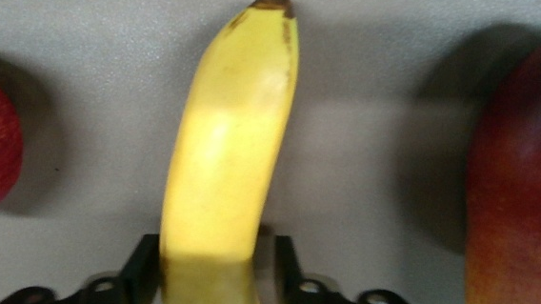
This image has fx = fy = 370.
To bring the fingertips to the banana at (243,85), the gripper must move 1.2 cm to the right, 8.0 cm up and 4.0 cm back.
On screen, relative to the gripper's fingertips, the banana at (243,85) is higher.
